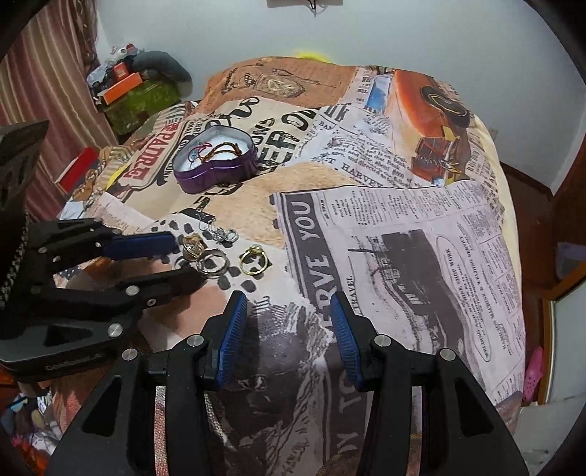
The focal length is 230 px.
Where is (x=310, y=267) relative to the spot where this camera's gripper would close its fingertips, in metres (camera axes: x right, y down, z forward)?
(0.015, -0.020, 0.019)

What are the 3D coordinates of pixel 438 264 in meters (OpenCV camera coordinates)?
(0.141, 0.021, 0.173)

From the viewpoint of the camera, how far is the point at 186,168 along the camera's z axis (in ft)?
0.787

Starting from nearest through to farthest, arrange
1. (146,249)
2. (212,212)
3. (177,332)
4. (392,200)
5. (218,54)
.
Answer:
(177,332)
(146,249)
(212,212)
(392,200)
(218,54)

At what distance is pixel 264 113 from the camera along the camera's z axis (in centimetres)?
33.9

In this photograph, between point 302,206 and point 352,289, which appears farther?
point 302,206

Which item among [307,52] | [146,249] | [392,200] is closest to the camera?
[146,249]

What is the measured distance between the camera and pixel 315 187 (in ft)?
0.663

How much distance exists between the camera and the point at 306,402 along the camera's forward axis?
0.280 ft

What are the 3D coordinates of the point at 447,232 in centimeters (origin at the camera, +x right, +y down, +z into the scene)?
(16.8, -1.0, 19.2)

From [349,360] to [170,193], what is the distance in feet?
0.850

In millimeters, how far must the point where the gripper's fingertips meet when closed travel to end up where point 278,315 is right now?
8

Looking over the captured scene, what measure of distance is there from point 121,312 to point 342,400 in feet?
0.383

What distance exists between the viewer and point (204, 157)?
242 millimetres

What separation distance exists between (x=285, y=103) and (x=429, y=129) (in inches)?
12.46

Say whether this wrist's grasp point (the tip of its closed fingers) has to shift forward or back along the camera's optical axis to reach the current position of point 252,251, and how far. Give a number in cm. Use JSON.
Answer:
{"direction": "forward", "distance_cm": 2.8}

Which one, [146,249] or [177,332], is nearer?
[177,332]

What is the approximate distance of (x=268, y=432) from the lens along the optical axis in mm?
75

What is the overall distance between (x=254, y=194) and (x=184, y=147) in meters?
0.141

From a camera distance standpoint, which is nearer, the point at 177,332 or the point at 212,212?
the point at 177,332

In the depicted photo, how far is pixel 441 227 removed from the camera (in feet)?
0.643

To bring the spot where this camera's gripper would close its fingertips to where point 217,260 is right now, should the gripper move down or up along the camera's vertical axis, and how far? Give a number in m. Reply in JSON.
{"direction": "up", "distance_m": 0.024}

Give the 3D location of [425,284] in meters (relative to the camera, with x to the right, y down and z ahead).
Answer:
(0.115, 0.035, 0.159)

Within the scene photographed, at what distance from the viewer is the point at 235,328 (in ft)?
0.300

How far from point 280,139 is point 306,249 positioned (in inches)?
7.15

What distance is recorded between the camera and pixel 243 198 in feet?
0.612

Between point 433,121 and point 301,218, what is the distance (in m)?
0.453
